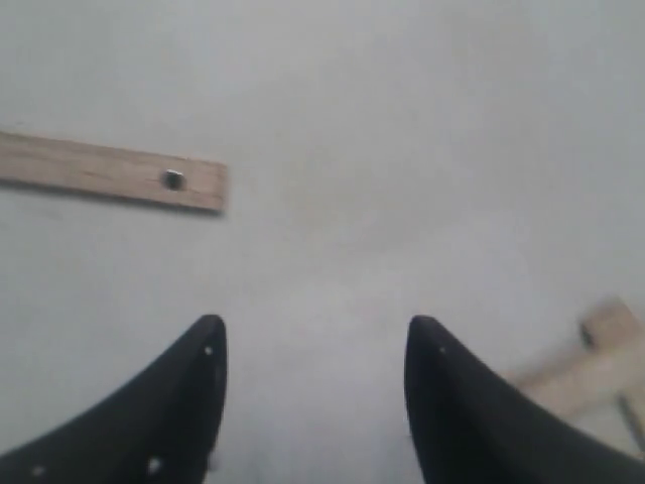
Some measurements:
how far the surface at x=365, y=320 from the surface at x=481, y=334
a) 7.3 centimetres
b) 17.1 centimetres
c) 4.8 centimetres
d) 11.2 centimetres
c)
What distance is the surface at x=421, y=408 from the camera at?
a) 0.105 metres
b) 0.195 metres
a)
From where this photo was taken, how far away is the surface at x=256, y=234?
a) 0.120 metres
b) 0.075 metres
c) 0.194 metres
c)
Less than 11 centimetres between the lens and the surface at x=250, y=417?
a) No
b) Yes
a)
